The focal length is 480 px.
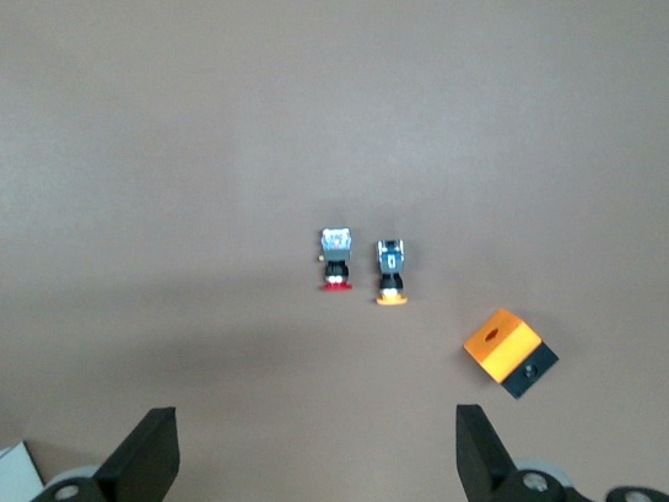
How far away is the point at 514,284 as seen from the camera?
24.07 inches

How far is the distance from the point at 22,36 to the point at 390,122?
1.492 feet

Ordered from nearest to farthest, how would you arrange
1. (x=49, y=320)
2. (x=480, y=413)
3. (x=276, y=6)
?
(x=480, y=413)
(x=276, y=6)
(x=49, y=320)

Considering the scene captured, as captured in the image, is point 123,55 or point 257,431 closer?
point 123,55

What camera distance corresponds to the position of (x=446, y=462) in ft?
2.095

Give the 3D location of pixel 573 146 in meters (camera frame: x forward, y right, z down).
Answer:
(0.591, 0.305, -0.133)

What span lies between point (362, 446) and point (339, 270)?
0.804ft

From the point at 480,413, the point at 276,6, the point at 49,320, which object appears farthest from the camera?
the point at 49,320

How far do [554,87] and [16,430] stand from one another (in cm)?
81.6

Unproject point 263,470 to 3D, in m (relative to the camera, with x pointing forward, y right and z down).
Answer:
(0.637, -0.094, 0.292)

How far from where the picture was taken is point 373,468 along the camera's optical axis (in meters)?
0.639

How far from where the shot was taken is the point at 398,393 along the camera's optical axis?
0.627m

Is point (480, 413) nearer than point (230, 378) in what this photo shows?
Yes

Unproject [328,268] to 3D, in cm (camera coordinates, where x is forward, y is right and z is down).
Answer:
(58.2, -0.7, 2.1)

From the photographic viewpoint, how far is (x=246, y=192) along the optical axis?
595mm

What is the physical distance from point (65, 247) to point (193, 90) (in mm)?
253

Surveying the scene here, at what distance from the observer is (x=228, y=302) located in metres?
0.611

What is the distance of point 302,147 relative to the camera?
1.932 ft

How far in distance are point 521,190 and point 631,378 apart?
0.981 ft

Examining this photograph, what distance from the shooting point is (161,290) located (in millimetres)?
608

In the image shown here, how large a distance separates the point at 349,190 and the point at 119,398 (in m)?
0.400

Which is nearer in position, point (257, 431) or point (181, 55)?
point (181, 55)

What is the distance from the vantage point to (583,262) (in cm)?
60.8
